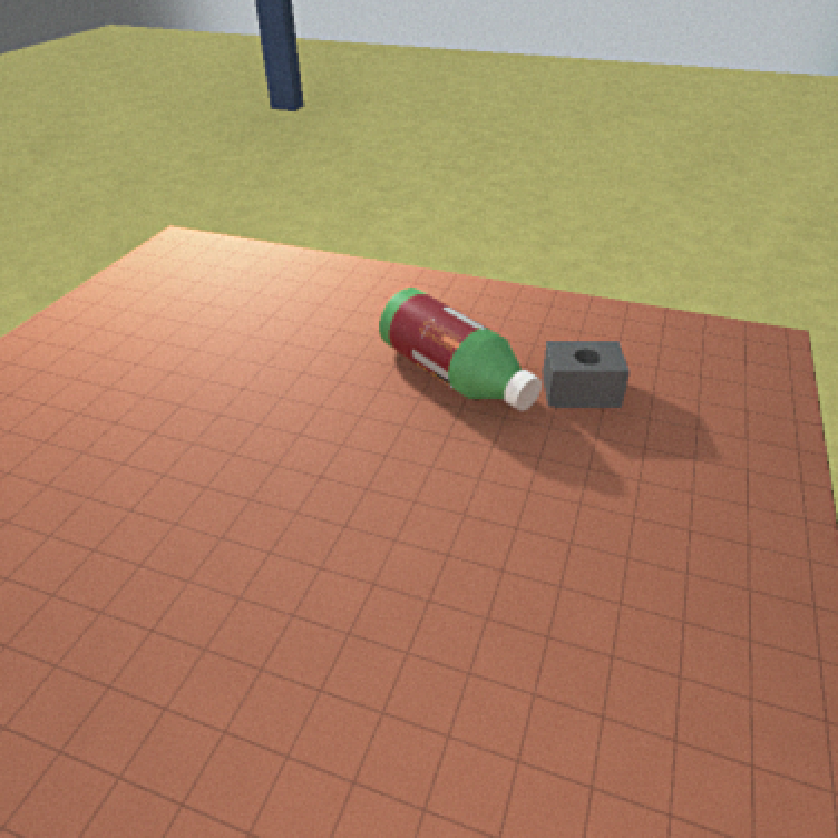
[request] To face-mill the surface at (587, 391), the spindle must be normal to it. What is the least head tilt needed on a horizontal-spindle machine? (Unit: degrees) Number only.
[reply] 0
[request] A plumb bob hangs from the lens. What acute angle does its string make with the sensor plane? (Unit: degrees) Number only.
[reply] 40
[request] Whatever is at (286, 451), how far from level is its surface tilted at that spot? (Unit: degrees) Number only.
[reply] 0
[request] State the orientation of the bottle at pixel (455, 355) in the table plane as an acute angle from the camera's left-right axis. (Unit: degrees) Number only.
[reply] 49
